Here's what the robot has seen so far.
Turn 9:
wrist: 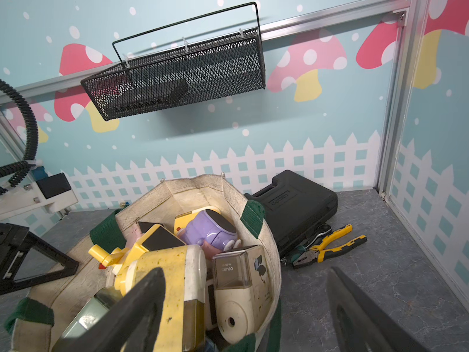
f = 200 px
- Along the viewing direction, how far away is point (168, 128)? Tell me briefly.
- Roughly 636 mm from the viewpoint.
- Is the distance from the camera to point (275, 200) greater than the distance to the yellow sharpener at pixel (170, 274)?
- Yep.
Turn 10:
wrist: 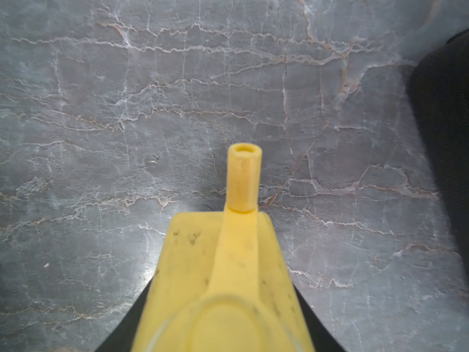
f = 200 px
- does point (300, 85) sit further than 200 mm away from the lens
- Nope.
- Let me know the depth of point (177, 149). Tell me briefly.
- Roughly 122 mm.
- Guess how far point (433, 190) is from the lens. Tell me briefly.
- 136 mm.
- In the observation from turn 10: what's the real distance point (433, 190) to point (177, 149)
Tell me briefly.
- About 167 mm.
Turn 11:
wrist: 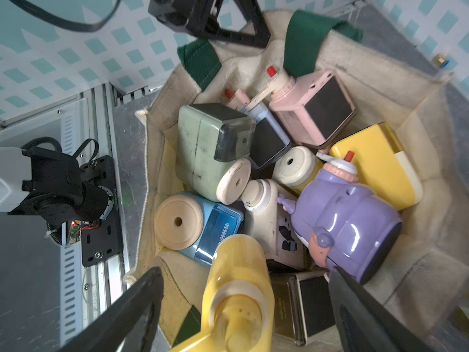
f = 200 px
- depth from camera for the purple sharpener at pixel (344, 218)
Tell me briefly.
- Somewhere near 145 mm.
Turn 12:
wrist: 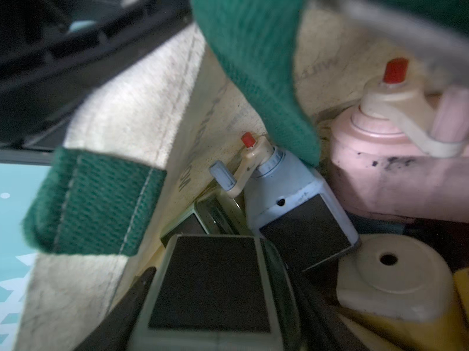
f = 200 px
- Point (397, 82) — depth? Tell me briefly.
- Approximately 100 mm.
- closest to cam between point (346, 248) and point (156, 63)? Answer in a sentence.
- Point (156, 63) is the nearer one.
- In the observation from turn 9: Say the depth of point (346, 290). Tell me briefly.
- Looks like 76 mm.
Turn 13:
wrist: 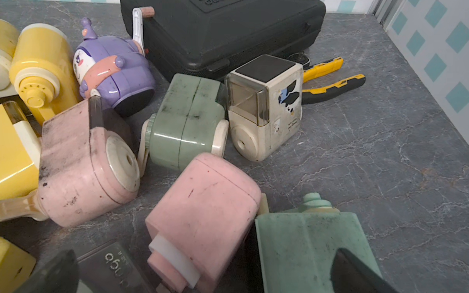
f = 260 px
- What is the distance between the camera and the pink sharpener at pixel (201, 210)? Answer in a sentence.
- It's roughly 160 mm from the lens.
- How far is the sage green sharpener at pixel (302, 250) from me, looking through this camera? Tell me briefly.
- Approximately 181 mm.
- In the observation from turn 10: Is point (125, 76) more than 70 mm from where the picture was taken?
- Yep.
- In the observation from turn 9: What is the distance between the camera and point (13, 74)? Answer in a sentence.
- The depth is 633 mm.
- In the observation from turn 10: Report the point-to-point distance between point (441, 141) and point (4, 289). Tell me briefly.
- Around 289 mm.
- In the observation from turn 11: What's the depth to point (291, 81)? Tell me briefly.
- Roughly 215 mm from the viewpoint.
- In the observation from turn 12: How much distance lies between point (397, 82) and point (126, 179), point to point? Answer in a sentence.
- It comes to 129 mm.
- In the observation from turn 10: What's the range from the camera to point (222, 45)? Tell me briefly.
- Approximately 115 mm.
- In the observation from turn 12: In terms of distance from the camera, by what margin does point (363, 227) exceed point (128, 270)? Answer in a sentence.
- It's 57 mm farther away.
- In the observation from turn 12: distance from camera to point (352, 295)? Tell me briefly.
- About 118 mm from the camera.
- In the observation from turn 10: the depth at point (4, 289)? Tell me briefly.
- Close to 128 mm.
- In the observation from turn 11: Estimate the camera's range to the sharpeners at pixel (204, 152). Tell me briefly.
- Approximately 178 mm.
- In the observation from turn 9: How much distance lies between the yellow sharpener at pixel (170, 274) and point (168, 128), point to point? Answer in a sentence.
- They're about 522 mm apart.
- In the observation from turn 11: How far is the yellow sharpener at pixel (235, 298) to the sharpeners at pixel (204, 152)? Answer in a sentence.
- That's roughly 110 mm.
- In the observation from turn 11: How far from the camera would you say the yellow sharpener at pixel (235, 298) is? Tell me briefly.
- 113 mm, roughly.
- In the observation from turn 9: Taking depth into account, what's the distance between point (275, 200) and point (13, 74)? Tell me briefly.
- Roughly 859 mm in a straight line.
